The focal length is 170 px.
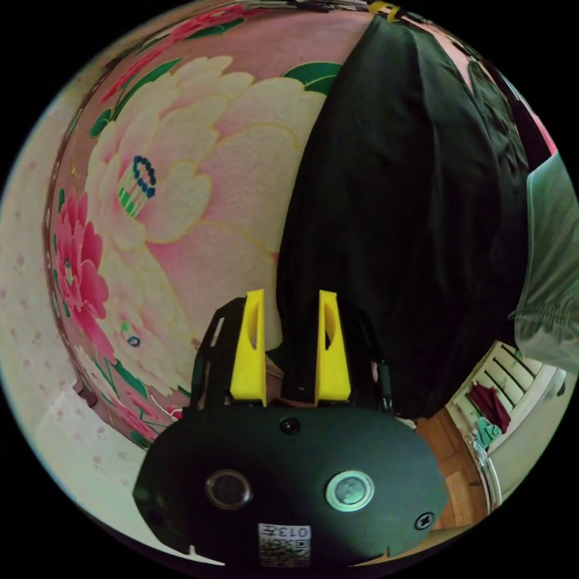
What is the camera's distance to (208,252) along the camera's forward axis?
207 millimetres

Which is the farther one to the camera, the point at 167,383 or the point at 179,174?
the point at 167,383

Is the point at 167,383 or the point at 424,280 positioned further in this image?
the point at 167,383

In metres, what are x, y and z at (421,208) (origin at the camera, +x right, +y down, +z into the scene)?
(0.151, -0.100, 0.149)

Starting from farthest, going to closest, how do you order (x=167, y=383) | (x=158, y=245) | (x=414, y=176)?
(x=167, y=383) > (x=158, y=245) > (x=414, y=176)

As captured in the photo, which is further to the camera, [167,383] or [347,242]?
[167,383]

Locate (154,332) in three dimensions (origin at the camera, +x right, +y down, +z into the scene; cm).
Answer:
(-28.0, 7.8, 27.0)

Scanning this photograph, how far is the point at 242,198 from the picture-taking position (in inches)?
7.10

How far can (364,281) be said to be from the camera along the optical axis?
19.1 centimetres

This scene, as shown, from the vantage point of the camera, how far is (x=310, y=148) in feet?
0.47

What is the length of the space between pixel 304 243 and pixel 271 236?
4.2 cm

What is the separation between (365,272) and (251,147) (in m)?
0.21

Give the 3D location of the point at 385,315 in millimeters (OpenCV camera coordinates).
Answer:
(123, 29, 204)

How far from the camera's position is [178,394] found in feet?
1.11

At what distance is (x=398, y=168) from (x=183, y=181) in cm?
27.7

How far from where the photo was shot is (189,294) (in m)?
0.23

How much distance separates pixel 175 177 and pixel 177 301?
0.19 meters

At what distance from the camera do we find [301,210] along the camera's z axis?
169 millimetres

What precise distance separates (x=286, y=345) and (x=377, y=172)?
24.1 centimetres

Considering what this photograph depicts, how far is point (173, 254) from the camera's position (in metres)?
0.21

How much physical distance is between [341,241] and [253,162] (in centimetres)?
14.3

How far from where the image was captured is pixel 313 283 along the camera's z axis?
0.19 metres

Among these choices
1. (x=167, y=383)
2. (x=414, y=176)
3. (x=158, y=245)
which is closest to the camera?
(x=414, y=176)
